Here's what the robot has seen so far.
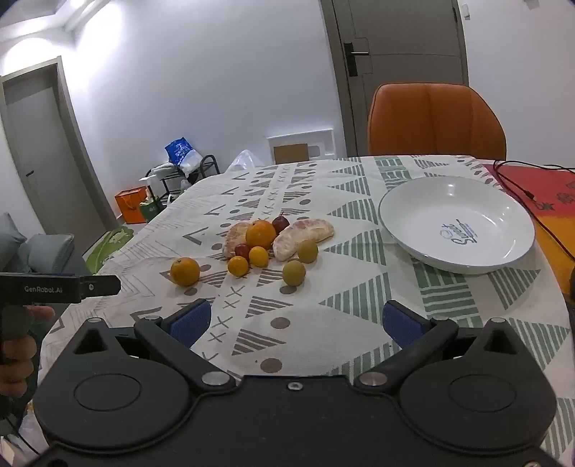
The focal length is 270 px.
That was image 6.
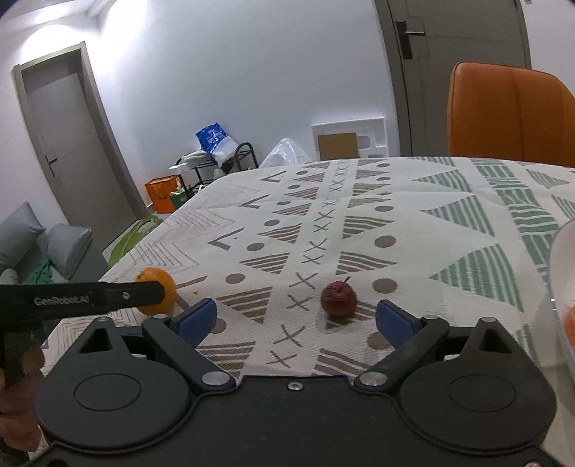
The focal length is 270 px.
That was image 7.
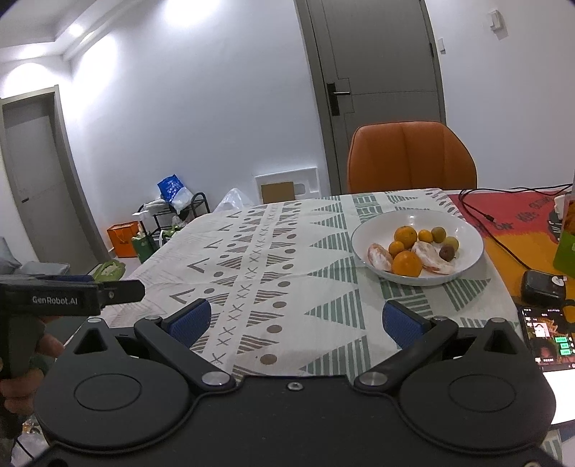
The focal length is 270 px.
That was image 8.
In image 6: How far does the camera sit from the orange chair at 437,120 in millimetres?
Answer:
716 mm
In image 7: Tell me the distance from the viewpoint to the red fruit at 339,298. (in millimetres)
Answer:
172 mm
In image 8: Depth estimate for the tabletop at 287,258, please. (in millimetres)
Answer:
460 mm
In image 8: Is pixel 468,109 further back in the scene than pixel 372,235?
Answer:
yes
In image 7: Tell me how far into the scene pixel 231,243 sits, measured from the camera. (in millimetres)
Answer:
285 mm
